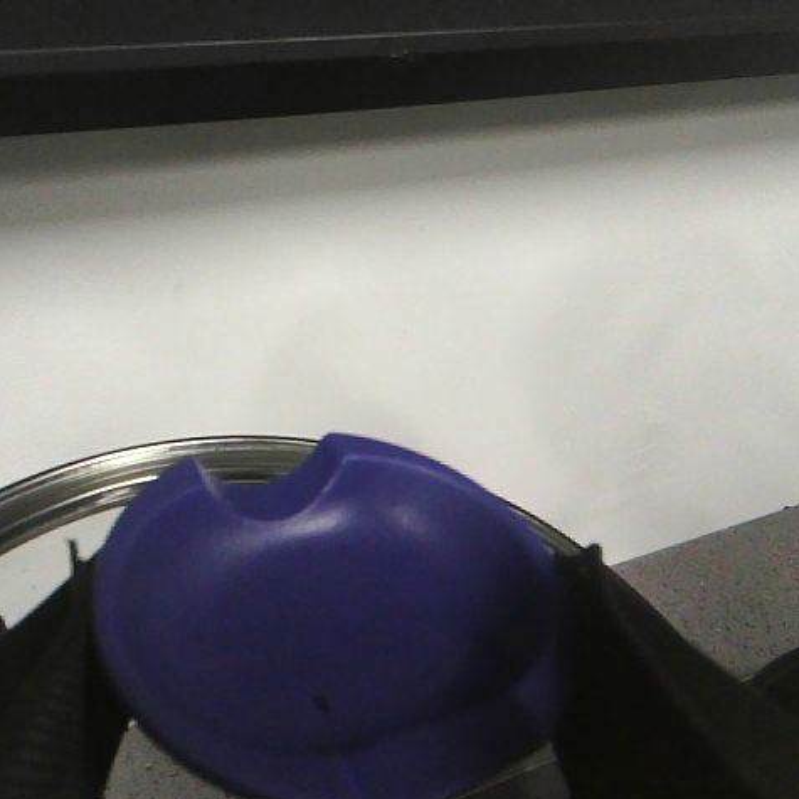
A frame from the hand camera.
Operator: Sideways move to line up with the purple lid knob, please. I need it in cm. Return JSON. Count right as positive.
Robot: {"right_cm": -0.2}
